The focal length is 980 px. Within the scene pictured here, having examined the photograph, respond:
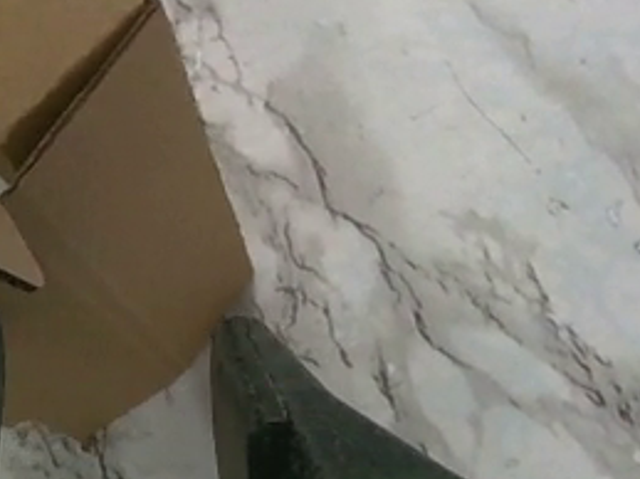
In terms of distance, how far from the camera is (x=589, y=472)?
9.19 inches

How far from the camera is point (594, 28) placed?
269 mm

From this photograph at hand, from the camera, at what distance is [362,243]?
0.25 metres

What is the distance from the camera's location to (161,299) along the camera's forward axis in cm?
19.2

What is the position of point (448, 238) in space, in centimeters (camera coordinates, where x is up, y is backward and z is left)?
(0.0, -25.1, -3.1)

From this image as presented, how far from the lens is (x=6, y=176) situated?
0.411 feet

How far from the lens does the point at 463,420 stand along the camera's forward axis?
0.24 metres

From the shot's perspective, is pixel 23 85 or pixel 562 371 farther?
pixel 562 371

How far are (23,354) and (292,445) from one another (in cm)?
8.7

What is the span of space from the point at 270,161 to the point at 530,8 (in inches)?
3.20

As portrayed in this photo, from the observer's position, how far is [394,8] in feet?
0.89

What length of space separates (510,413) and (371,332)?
36 mm

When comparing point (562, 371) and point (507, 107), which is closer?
point (562, 371)

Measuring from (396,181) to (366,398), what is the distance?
0.06 metres

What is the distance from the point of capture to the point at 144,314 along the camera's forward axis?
188 mm

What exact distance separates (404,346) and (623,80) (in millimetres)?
91

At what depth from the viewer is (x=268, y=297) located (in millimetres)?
246

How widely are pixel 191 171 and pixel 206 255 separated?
0.04m

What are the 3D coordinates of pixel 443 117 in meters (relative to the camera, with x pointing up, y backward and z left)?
(0.032, -0.261, -0.031)

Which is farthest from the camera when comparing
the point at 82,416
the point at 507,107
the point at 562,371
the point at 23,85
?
the point at 507,107

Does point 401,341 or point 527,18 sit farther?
point 527,18

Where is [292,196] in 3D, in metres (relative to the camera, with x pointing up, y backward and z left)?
(0.011, -0.254, 0.008)

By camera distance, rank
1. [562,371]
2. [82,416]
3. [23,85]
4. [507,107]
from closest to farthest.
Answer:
[23,85], [82,416], [562,371], [507,107]
